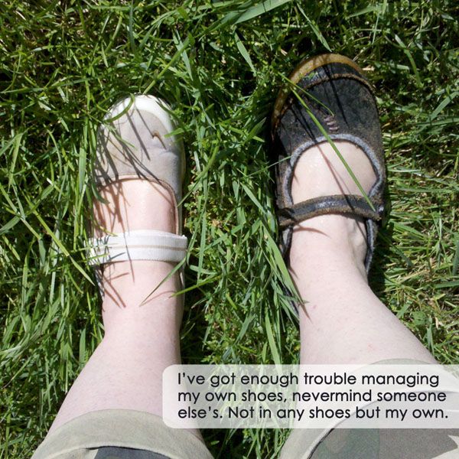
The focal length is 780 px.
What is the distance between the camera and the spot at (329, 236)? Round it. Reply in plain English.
The depth of the spot at (329, 236) is 70 cm.
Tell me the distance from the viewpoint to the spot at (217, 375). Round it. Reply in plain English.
The spot at (217, 375) has a depth from the camera of 72 cm.
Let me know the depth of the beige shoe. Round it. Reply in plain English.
The camera sees the beige shoe at a depth of 72 cm.
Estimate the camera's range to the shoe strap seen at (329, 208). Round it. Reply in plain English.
Seen from the camera, the shoe strap seen at (329, 208) lies at a depth of 71 cm.
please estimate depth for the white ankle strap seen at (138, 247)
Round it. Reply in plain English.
The white ankle strap seen at (138, 247) has a depth from the camera of 70 cm.
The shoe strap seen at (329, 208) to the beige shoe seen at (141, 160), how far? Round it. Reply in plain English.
A string stretched from the shoe strap seen at (329, 208) to the beige shoe seen at (141, 160) would measure 18 cm.
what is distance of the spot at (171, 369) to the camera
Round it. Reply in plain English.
The spot at (171, 369) is at a depth of 67 cm.
